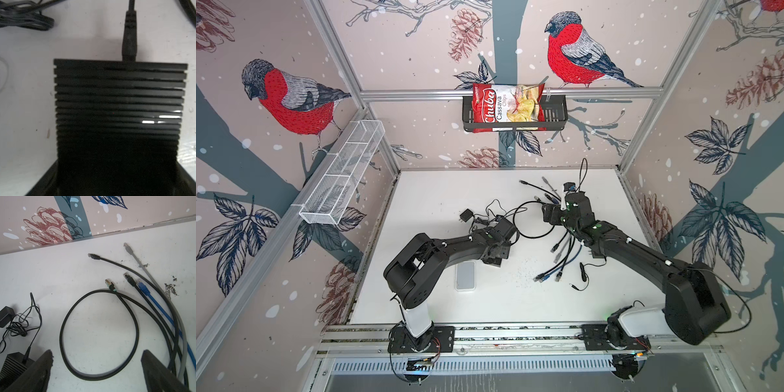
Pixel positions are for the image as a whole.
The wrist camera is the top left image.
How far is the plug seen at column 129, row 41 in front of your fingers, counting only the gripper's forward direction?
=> 1.2 cm
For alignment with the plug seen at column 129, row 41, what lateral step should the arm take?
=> right 0.9 cm
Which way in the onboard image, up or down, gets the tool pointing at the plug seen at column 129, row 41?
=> up
